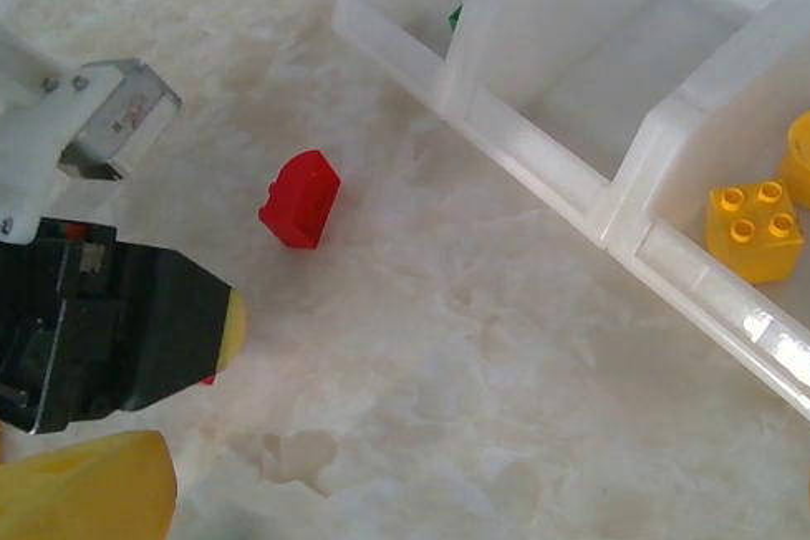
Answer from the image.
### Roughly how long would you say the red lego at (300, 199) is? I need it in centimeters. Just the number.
5.5

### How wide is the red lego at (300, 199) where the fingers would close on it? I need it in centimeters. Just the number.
3.8

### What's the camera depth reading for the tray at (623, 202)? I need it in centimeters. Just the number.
28.7

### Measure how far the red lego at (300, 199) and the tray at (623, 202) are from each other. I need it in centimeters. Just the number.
17.4

